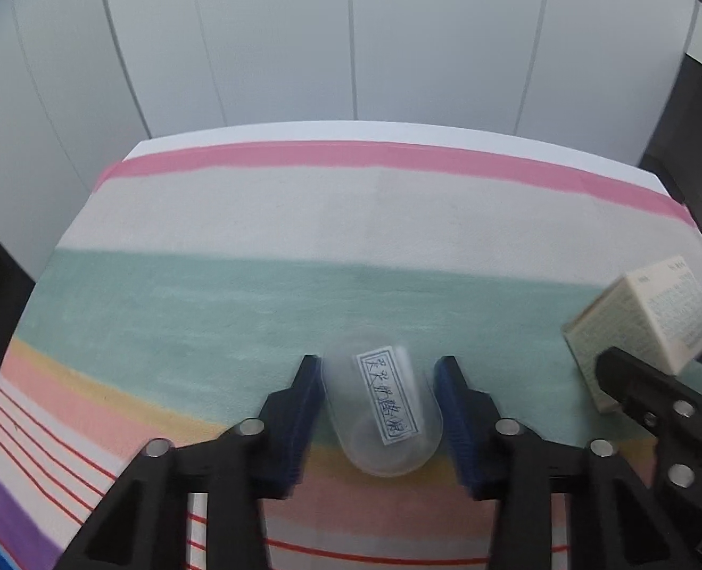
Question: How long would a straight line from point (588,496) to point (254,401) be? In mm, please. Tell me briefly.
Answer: Roughly 121 mm.

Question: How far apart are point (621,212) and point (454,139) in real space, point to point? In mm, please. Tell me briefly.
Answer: Just about 141 mm.

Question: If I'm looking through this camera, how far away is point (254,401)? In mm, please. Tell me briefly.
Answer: That's 125 mm.

